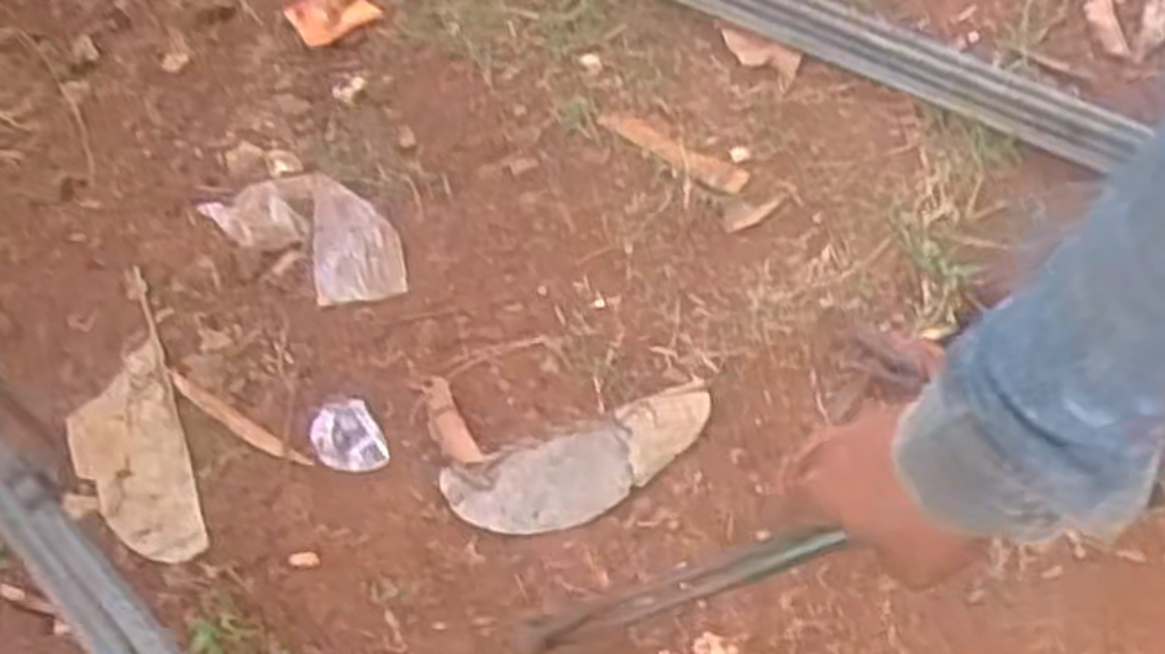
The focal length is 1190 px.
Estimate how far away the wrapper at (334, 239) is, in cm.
80.3
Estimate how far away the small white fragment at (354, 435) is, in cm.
70.6
